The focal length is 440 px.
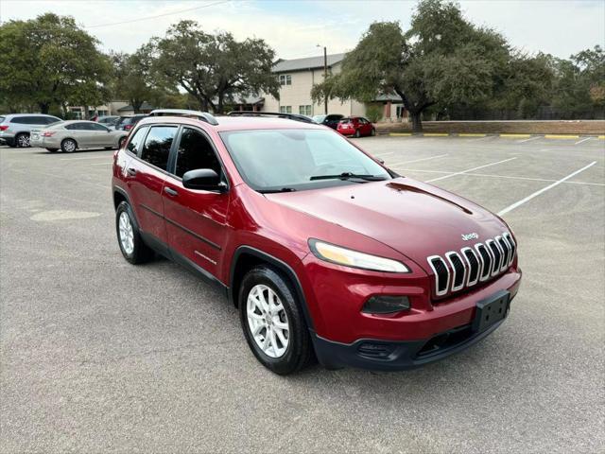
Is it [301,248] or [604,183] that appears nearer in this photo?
[301,248]

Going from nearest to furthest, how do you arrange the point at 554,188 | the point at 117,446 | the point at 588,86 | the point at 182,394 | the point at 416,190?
the point at 117,446, the point at 182,394, the point at 416,190, the point at 554,188, the point at 588,86

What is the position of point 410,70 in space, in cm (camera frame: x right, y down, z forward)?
(814, -1177, 3341)

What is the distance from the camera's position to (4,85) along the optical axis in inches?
1280

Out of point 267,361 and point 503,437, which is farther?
point 267,361

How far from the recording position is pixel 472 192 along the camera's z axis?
9.79m

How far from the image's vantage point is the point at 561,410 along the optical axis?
265 centimetres

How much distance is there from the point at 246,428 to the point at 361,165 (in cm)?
244

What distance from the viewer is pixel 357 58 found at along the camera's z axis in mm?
34938

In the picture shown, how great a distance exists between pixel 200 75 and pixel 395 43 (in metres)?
18.5

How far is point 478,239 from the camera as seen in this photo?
9.08 feet

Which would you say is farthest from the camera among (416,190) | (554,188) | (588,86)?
(588,86)

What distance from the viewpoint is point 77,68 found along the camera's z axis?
34.7 m

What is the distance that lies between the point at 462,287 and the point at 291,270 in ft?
3.28

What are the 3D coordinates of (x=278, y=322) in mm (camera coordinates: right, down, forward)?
(-157, 620, 2900)

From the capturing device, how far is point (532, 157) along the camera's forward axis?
17.3 m

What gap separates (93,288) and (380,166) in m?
3.08

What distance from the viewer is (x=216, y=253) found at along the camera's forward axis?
11.1 feet

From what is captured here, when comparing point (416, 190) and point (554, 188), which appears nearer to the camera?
point (416, 190)

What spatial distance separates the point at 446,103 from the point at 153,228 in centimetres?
3376

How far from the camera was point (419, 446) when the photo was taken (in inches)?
92.7

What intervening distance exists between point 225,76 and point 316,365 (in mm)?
41705

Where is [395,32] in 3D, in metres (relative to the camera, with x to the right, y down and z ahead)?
(7.12, -14.86, 33.97)
